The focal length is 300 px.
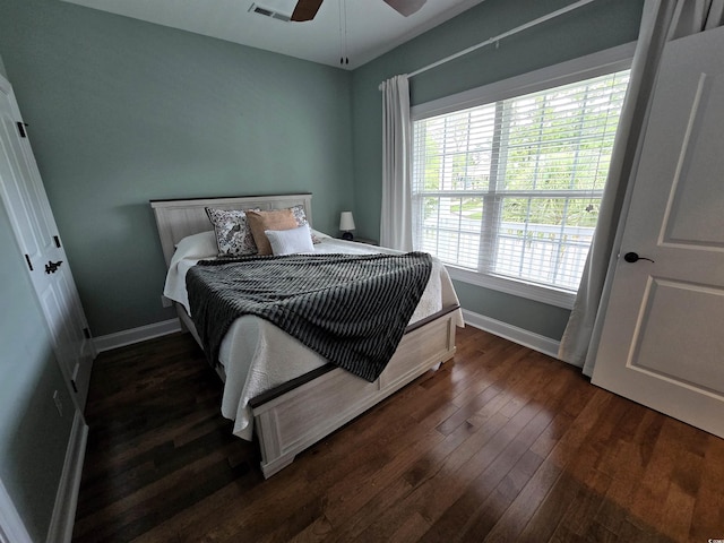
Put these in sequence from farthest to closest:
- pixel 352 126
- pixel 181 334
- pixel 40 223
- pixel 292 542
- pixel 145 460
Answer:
pixel 352 126 → pixel 181 334 → pixel 40 223 → pixel 145 460 → pixel 292 542

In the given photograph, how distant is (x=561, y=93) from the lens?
2.03 m

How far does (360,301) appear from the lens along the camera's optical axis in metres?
1.55

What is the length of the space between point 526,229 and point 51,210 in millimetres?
3643

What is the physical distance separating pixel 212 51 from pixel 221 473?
3.24m

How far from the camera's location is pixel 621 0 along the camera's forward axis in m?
1.69

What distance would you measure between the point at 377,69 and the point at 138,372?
359 centimetres

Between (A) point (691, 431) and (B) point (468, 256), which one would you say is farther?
(B) point (468, 256)

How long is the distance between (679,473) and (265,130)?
3.82 metres

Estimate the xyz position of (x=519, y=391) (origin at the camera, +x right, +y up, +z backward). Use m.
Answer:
(1.03, -0.79, -1.94)

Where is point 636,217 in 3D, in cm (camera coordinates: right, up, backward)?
(154, 30, -166)

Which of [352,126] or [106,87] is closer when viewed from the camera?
[106,87]

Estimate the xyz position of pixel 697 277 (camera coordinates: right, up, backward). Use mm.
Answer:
(1717, -32, -1517)

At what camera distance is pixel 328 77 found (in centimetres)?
334

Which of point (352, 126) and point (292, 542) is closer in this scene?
point (292, 542)

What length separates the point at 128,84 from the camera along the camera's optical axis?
236 centimetres

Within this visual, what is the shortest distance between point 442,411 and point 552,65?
239cm

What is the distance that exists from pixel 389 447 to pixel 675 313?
5.61 feet

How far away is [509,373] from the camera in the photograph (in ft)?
6.97

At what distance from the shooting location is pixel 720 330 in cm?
150

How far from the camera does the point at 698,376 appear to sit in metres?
1.59

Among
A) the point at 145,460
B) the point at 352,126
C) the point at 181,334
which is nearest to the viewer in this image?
the point at 145,460

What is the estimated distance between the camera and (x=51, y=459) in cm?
123
